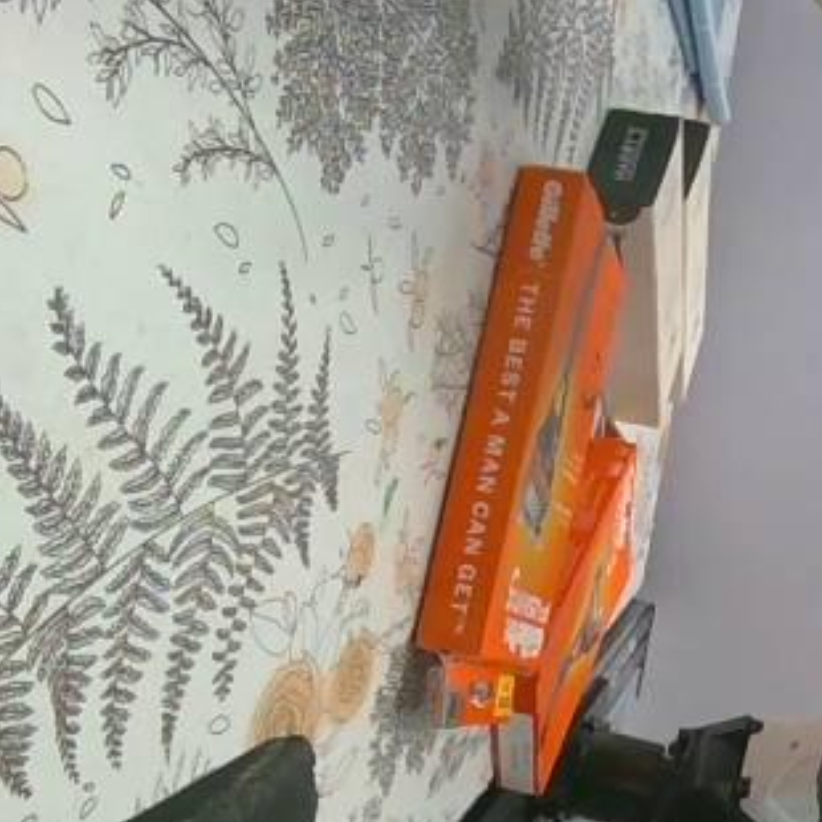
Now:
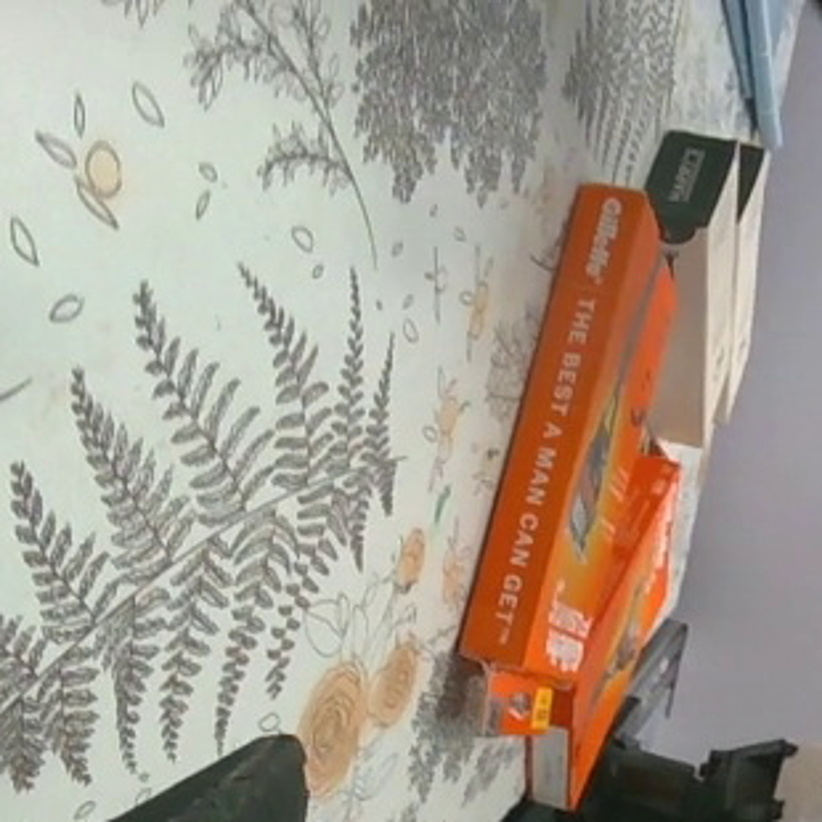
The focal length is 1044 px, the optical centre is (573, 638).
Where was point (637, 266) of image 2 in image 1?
[582, 247]
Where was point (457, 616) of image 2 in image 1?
[412, 608]
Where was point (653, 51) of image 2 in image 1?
[591, 29]
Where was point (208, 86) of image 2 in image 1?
[115, 82]
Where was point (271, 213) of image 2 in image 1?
[192, 210]
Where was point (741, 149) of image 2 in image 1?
[685, 126]
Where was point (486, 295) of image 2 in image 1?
[426, 284]
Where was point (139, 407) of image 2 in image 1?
[61, 414]
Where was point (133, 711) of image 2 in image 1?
[73, 722]
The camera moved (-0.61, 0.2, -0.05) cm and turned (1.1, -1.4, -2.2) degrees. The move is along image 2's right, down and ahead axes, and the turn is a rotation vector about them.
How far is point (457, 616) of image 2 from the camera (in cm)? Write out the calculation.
In image 1: (412, 608)
Lens distortion: small
With the camera's turn undone = (412, 608) rotated by (-1.1, 1.4, 2.2) degrees = (439, 622)
Parallax in x = 439 - 457 = -18 px
Pixels from centre = 439 - 573 = -134 px
Depth = (focal length * move right - pixels from centre * move ahead) / parallax = (1044 * (-0.61) - (-134) * (-0.05)) / (-18) = (-636.84 - 6.7) / (-18) = -643.54 / (-18) = 35.8 cm
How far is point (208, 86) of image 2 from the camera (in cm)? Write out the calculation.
In image 1: (115, 82)
Lens distortion: too large to triangulate
Depth by eye ~ 17.1 cm
